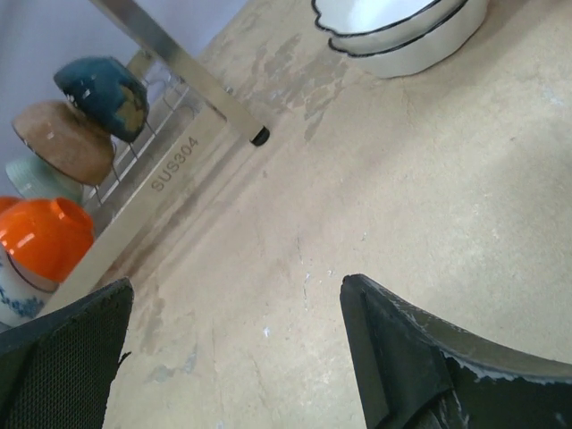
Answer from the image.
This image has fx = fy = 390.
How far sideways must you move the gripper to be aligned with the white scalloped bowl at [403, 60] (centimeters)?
For the white scalloped bowl at [403, 60]: 12cm right.
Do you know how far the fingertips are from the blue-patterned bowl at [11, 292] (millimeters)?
I estimate 370mm.
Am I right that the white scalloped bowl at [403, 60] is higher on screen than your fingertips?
Yes.
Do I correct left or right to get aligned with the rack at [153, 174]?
Pretty sure it's left.
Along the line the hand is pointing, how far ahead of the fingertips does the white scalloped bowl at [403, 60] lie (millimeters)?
Around 216mm to go.
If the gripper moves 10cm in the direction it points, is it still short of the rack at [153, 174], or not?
Yes
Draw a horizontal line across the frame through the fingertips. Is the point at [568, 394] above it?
No.
